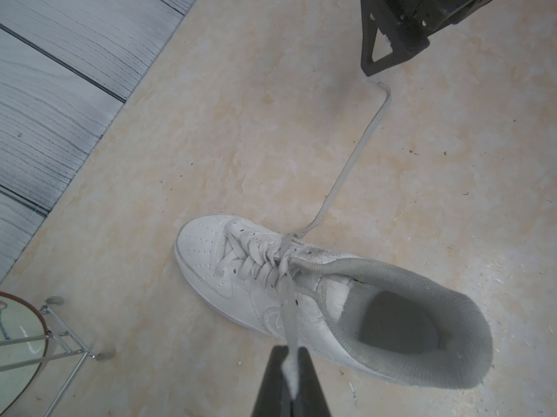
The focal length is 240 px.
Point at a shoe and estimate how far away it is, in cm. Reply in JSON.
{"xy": [226, 249], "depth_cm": 21.8}
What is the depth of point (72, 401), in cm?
26.7
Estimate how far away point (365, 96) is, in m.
0.322
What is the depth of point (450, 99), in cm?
29.5
